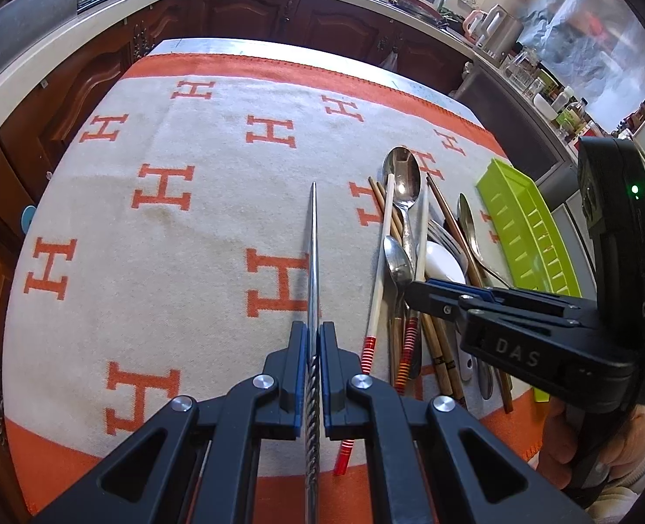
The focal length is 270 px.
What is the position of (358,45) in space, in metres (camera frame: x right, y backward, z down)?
(0.139, -0.729, -0.777)

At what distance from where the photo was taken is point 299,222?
0.189m

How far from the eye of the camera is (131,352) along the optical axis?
0.384ft

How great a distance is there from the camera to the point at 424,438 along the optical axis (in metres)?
0.064

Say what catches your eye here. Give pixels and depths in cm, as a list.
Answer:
- metal chopstick (313, 253): 17.0 cm

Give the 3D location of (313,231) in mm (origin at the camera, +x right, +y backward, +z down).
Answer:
(-6, -181, -21)

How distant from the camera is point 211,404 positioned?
7.1cm

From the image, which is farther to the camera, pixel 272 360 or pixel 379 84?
pixel 379 84

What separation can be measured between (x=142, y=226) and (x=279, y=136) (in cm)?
14.4

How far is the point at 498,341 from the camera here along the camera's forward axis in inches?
3.19

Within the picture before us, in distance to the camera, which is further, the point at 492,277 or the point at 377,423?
the point at 492,277

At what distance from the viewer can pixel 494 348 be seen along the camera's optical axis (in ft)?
0.270

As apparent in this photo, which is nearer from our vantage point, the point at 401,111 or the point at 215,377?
the point at 215,377

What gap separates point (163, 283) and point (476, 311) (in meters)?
0.166

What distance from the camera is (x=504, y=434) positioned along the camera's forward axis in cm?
16.0

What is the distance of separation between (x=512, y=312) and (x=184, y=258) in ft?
0.589

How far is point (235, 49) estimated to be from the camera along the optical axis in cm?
30.4

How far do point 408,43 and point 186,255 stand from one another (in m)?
1.071
